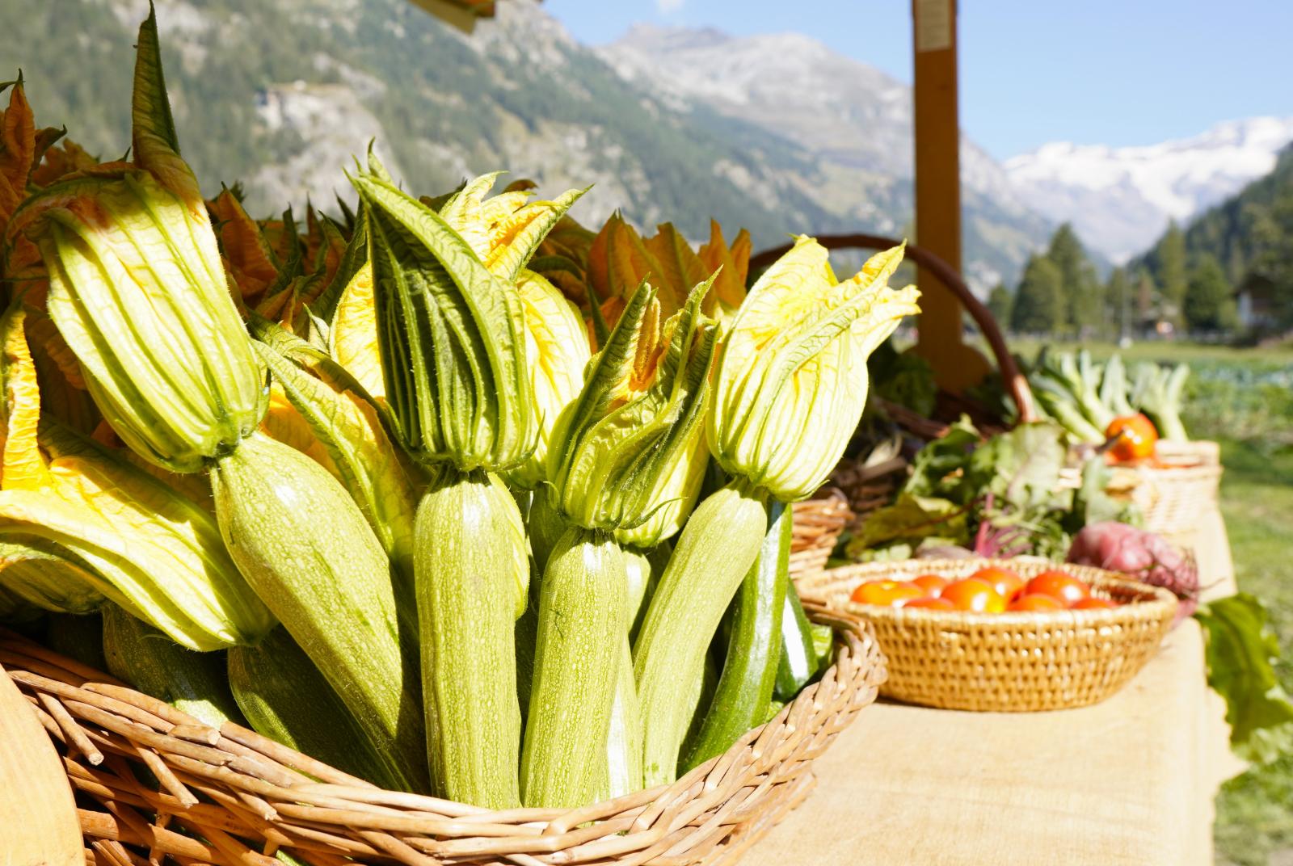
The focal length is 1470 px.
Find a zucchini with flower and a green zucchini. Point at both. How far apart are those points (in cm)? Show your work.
Zucchini with flower: at (462, 456), depth ≈ 57.0 cm
Green zucchini: at (322, 586), depth ≈ 57.6 cm
Difference in the image plane ≈ 7.5 cm
Depth difference = 57.6 - 57.0 = 0.6 cm
Straight-line distance = sqrt(difference in the image plane^2 + depth difference^2) = sqrt(7.5^2 + 0.6^2) = 7.5 cm
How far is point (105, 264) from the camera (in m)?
0.558
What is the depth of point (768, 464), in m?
0.626
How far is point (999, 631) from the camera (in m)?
0.863
